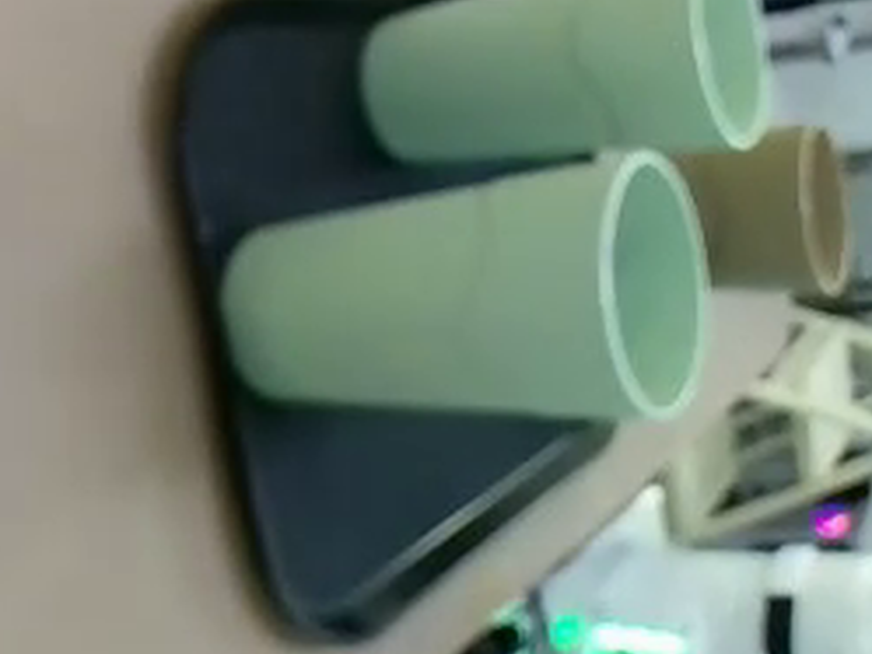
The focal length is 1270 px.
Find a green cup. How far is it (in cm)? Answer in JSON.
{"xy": [642, 50], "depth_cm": 47.0}
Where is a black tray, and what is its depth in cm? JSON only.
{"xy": [362, 501], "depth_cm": 52.9}
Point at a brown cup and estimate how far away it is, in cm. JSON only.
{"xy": [775, 197], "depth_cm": 59.3}
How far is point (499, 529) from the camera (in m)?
0.613
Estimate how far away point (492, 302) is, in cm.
39.8
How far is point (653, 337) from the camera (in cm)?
44.7
